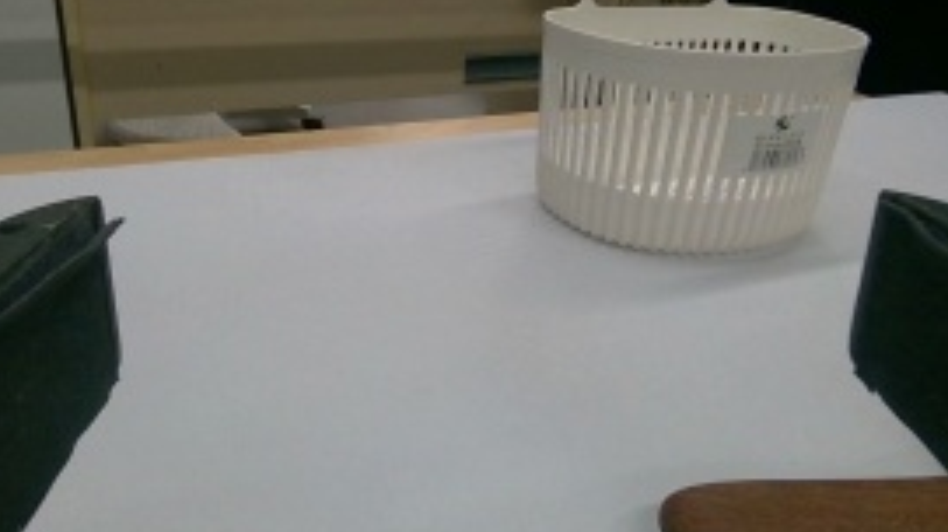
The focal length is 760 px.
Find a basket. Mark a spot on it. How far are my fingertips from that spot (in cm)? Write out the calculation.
Where the fingertips would meet: at (468, 225), depth ~ 11.4 cm
Basket: at (697, 120), depth ~ 33.3 cm
Forward = object depth - fingertip depth = 33.3 - 11.4 = 21.9 cm
Right of the fingertips ~ 12.0 cm
Down from the fingertips ~ -3.1 cm
Distance = sqrt(forward**2 + right**2 + down**2) = sqrt(21.9**2 + 12.0**2 + (-3.1)**2) = 25.2 cm
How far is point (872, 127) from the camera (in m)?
0.563
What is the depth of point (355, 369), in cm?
27.6
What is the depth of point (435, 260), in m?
0.353
